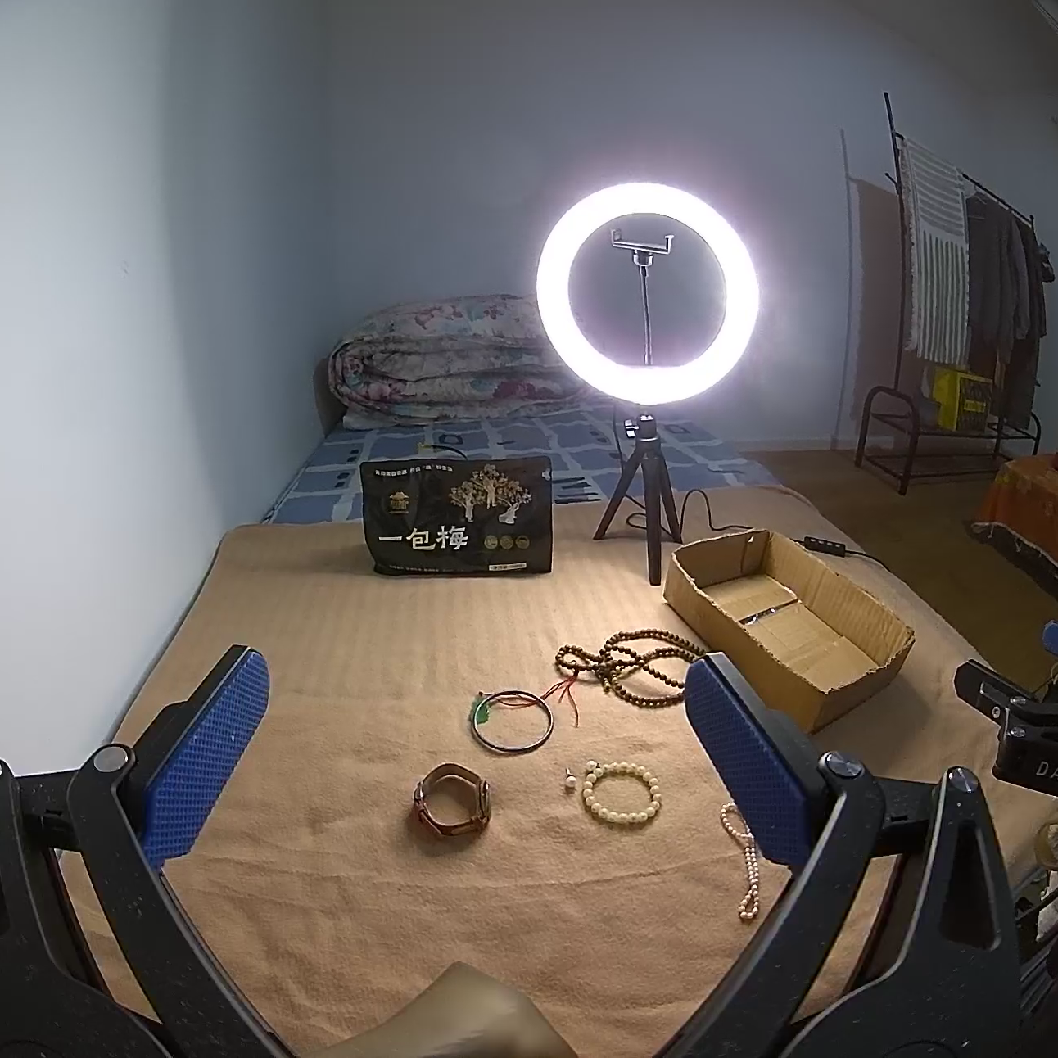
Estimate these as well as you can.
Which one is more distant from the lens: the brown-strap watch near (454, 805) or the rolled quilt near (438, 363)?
The rolled quilt.
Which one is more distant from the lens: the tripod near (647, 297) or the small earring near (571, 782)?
The tripod.
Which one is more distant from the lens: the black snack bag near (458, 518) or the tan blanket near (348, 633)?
The black snack bag.
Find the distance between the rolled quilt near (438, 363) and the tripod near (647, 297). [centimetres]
83.4 centimetres.
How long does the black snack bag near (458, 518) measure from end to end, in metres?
0.235 metres.
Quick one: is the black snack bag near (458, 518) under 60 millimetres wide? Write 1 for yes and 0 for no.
0
